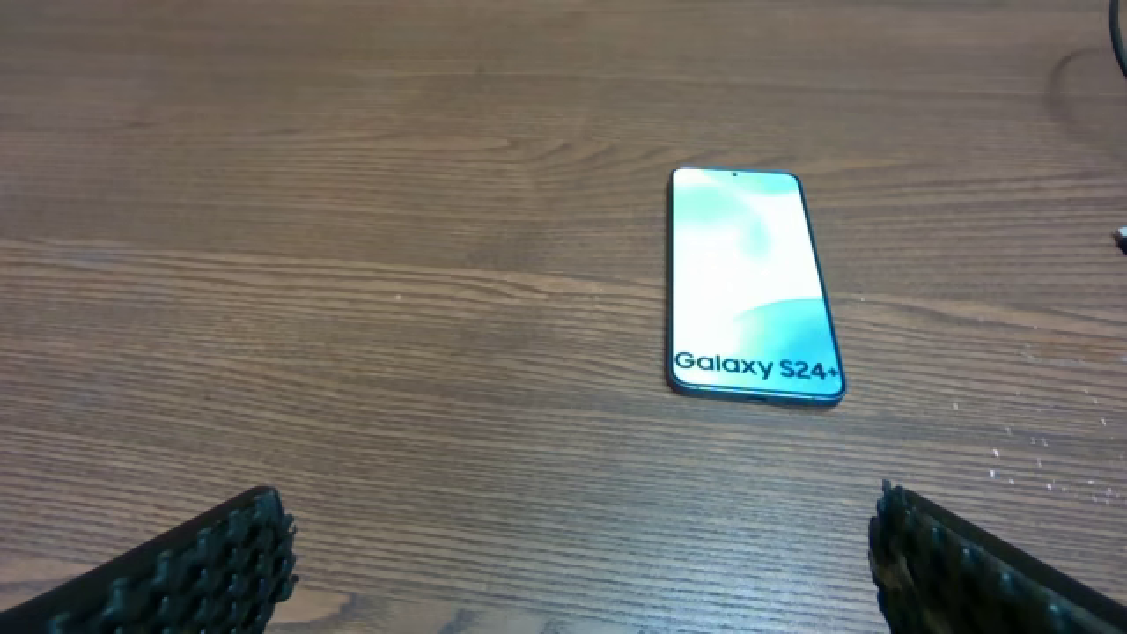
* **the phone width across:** 7.4 centimeters
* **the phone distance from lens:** 25.6 centimeters
